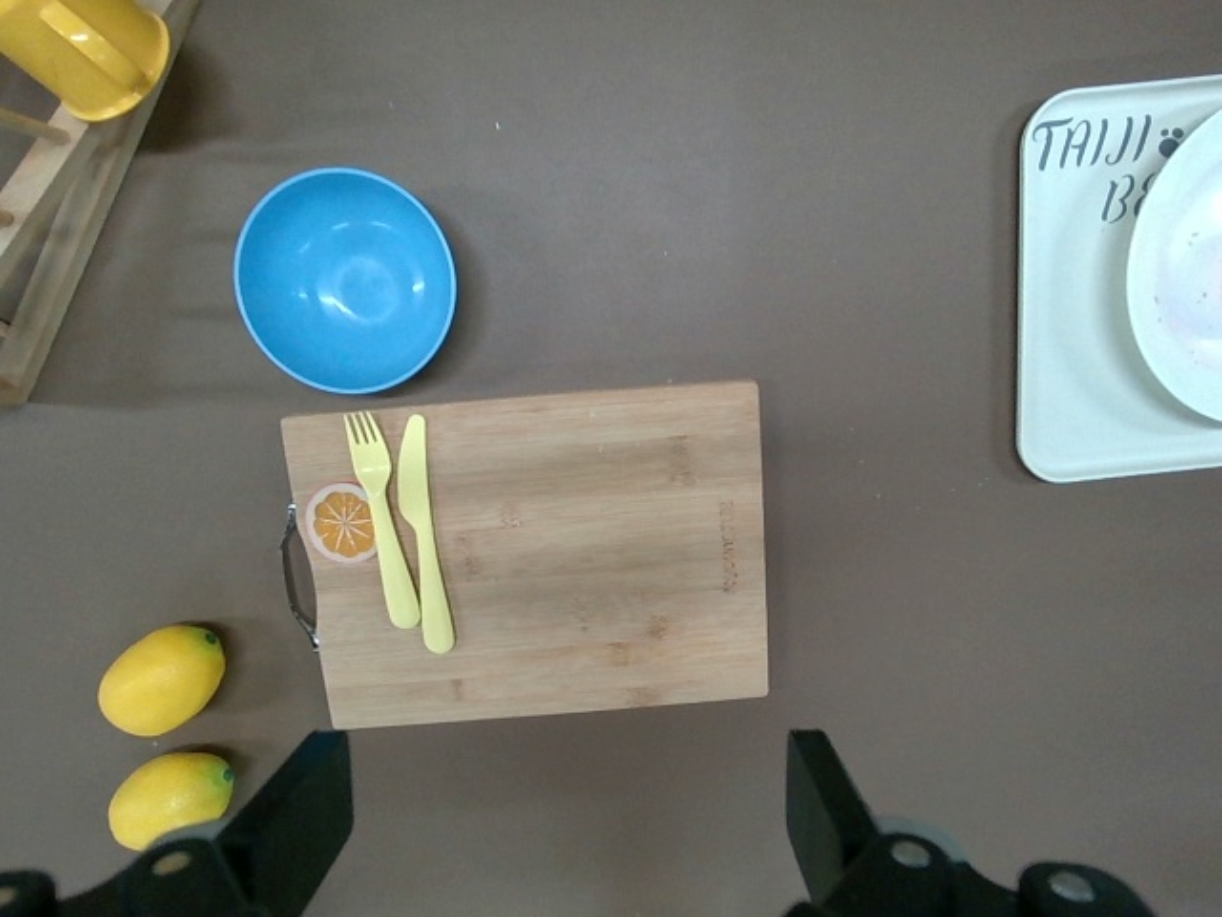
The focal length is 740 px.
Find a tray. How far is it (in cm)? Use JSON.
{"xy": [1077, 323], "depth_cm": 51.6}
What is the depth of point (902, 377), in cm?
52.4
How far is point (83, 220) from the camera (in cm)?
47.0
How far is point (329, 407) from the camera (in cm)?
51.7
